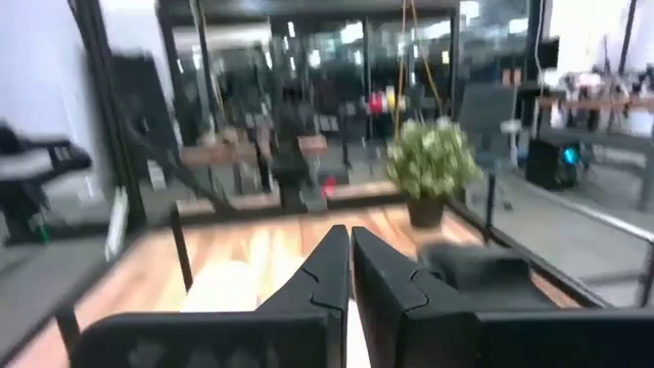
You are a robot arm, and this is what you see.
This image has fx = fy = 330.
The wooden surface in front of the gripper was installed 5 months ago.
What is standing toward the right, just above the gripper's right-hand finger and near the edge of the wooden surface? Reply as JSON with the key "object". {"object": "potted plant"}
How far from the camera would you say the point at (220, 281) is, in metres? 0.42 meters
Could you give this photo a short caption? Robot gripper facing a blurry, glass-walled workspace
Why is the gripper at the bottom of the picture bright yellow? The gripper at the bottom is actually black, not bright yellow.
How far would I have to move to get from the point at (220, 281) to the spot at pixel (436, 341) in a straight line, in metres? 0.41 meters
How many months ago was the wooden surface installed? The wooden surface was installed 5 months ago.
